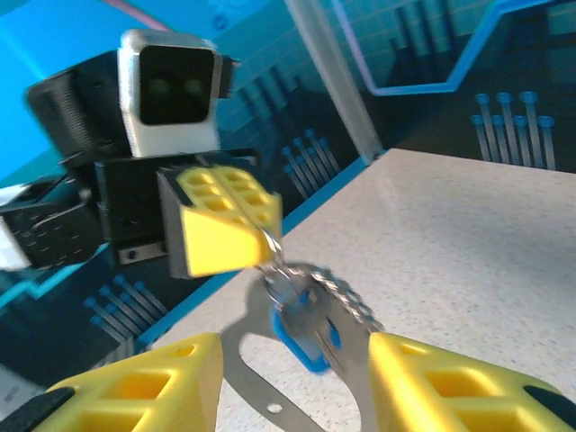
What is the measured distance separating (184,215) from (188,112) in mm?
70

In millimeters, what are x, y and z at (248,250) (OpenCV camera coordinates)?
(-18, 13, 153)

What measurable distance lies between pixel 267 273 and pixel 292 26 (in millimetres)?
746

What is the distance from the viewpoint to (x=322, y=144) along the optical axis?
867mm

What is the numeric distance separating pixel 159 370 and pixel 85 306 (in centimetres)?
78.1

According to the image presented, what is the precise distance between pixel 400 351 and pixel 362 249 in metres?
0.557

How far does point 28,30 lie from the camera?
1.892 ft

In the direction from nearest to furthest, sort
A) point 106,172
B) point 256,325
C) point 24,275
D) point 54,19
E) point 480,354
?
1. point 256,325
2. point 106,172
3. point 480,354
4. point 54,19
5. point 24,275

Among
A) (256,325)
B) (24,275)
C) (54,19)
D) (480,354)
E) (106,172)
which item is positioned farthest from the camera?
(24,275)

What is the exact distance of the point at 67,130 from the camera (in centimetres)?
24.2

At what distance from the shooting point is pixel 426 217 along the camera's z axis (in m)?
0.604

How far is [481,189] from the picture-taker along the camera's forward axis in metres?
0.587

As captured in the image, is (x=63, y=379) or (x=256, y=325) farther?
(x=63, y=379)

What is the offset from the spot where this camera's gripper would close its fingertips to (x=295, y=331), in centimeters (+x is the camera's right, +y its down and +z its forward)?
(0.1, 1.5, 6.4)

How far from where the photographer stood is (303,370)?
489mm

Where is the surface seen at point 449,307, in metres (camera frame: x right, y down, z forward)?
(0.206, 0.113, 0.450)

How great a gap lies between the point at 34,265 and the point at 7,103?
0.475m

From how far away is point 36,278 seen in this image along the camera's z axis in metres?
0.676

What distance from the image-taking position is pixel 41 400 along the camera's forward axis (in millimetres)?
62

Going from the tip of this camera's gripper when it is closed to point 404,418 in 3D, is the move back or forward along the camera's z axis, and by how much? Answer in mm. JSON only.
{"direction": "back", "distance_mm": 27}

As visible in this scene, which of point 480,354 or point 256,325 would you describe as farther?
point 480,354

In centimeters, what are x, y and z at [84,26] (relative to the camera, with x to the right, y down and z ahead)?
(-35.7, -33.6, 60.7)

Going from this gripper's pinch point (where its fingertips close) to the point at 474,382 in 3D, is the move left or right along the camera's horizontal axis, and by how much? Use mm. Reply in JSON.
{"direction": "right", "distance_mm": 35}

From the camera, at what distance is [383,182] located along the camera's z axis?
755mm

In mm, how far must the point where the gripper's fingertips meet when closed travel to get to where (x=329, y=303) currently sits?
67

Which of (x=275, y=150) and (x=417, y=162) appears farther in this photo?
(x=275, y=150)

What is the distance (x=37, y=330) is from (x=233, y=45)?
27.65 inches
